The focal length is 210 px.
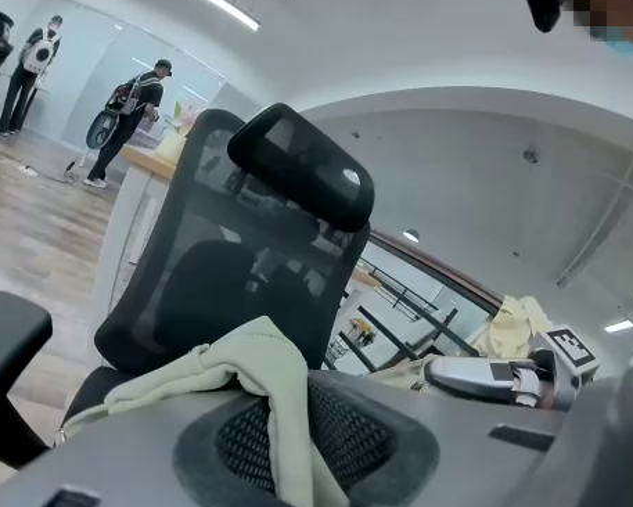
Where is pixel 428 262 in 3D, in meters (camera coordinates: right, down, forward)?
(0.515, 0.036, 0.902)

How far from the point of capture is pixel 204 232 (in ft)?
1.14

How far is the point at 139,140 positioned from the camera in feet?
8.03

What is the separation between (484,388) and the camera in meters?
0.13

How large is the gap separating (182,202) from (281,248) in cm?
21.6

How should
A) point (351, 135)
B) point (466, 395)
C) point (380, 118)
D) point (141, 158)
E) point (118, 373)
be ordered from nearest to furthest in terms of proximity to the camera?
point (466, 395) < point (118, 373) < point (141, 158) < point (380, 118) < point (351, 135)

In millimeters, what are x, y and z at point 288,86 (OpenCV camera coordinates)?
(-499, -3323, 3546)

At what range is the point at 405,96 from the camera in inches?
57.27

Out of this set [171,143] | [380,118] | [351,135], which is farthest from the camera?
[351,135]

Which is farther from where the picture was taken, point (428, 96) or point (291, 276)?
point (428, 96)

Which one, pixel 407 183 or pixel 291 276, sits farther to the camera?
pixel 407 183

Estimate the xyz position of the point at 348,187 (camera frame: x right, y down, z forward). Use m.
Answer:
(0.075, -0.155, 0.482)

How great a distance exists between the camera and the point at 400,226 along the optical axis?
6.62 metres

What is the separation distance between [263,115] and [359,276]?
664 mm

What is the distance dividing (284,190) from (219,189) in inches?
5.52

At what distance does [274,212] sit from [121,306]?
0.34 m

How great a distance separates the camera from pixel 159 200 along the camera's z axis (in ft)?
1.26

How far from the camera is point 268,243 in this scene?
0.42m

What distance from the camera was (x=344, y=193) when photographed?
1.583ft

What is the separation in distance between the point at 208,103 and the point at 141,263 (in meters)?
4.32

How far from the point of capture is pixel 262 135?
1.199 ft

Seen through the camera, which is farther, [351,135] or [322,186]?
[351,135]

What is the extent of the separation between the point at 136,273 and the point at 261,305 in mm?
233
